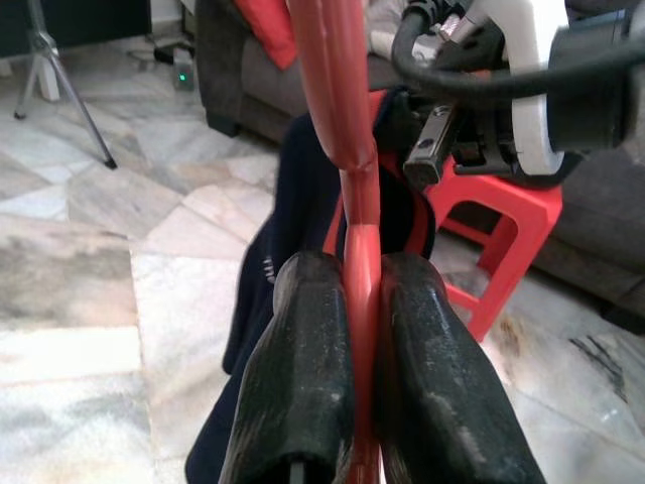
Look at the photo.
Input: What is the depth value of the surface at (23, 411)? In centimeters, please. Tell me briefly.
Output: About 69.9 centimeters.
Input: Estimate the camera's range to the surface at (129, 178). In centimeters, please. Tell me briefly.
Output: Around 117.0 centimeters.
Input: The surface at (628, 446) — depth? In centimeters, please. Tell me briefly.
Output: Maybe 96.2 centimeters.
